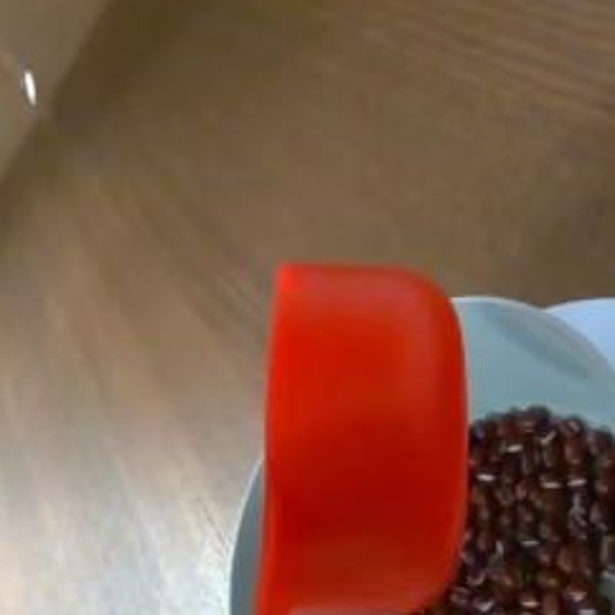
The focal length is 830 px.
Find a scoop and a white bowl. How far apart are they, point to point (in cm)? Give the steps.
Scoop: at (364, 392), depth ≈ 10.0 cm
White bowl: at (532, 359), depth ≈ 20.6 cm
Offset in the image plane ≈ 5.4 cm
Depth offset = 20.6 - 10.0 = 10.6 cm
Distance = √(offset in the image plane² + depth offset²) = √(5.4² + 10.6²) = 11.9 cm
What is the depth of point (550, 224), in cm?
30.6
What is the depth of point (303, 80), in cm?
48.9
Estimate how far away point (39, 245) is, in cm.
73.7
